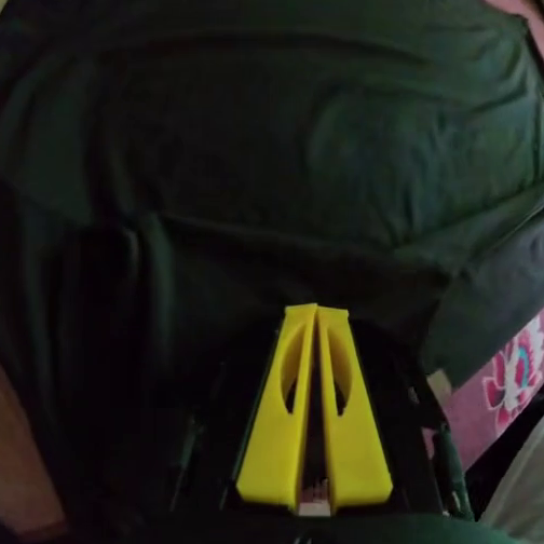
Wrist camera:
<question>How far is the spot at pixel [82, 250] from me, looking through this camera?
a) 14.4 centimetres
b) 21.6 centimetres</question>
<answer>a</answer>
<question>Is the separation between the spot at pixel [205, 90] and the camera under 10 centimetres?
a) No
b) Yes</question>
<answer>a</answer>
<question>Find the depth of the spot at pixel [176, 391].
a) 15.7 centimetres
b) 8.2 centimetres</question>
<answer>a</answer>
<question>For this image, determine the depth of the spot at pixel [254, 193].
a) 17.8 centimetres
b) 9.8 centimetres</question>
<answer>a</answer>
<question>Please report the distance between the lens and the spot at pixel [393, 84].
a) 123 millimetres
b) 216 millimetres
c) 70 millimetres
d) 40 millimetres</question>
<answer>b</answer>
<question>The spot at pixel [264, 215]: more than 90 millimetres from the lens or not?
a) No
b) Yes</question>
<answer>b</answer>
